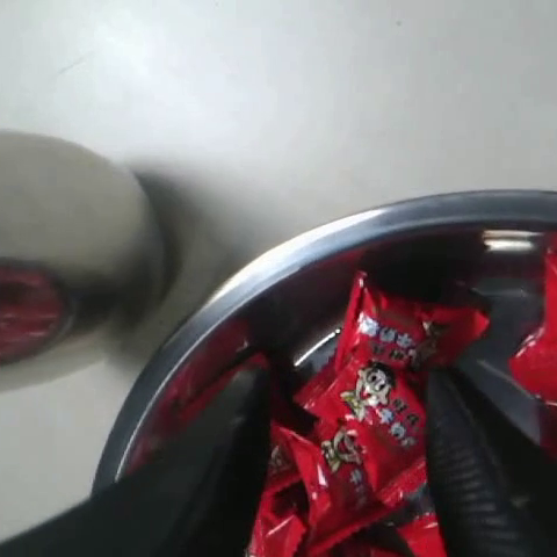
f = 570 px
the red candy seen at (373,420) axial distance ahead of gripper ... 2.8 cm
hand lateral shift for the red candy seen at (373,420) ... 0.7 cm right
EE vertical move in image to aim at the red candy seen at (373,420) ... Down
